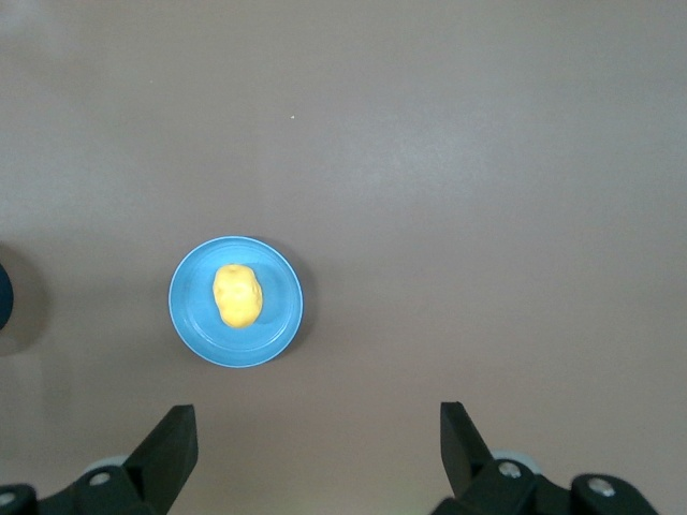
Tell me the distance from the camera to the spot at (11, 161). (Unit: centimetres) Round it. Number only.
61
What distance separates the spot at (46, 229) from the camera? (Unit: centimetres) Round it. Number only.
62
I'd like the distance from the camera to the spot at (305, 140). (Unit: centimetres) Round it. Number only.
60
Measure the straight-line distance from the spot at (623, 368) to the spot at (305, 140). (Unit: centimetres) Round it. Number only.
60
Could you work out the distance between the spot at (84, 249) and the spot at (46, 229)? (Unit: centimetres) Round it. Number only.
6
